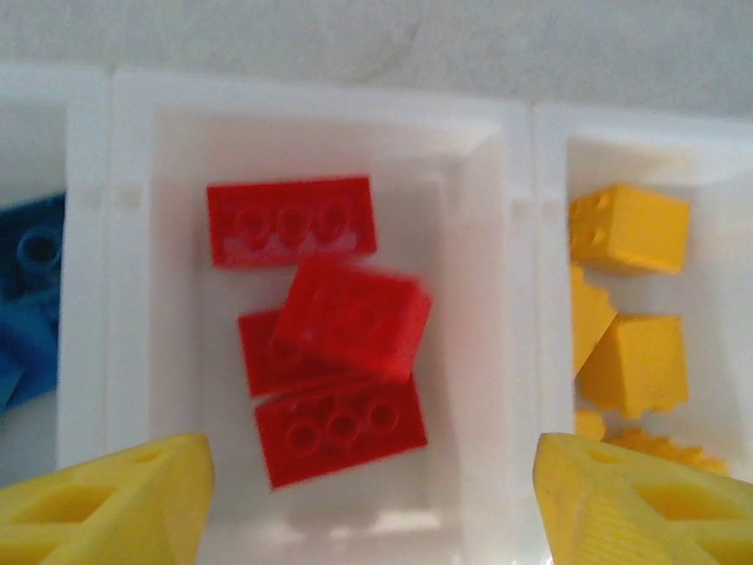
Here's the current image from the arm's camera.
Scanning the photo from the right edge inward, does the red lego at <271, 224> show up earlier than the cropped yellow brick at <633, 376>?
no
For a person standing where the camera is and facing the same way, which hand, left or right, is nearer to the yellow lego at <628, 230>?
right
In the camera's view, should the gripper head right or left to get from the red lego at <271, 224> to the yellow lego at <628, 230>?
right
